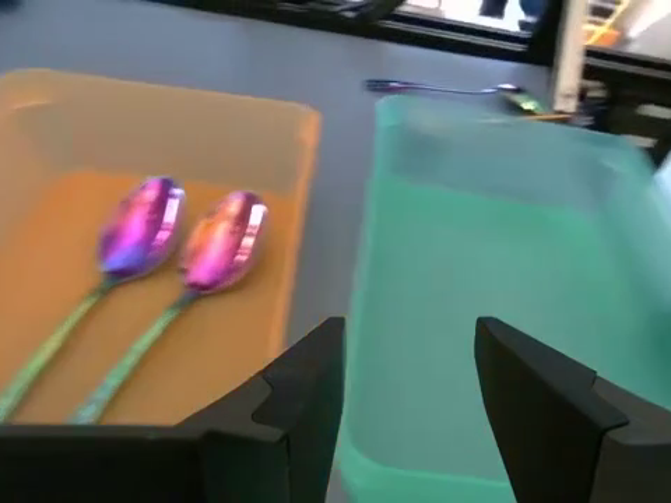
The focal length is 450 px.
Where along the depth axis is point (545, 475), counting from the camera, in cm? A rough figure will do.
approximately 7 cm

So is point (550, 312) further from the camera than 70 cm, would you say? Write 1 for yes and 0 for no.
0

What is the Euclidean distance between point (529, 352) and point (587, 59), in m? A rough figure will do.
approximately 0.61 m

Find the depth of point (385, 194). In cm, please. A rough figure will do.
approximately 32 cm

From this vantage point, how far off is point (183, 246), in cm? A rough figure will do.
approximately 28 cm

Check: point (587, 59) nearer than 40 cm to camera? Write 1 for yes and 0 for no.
0

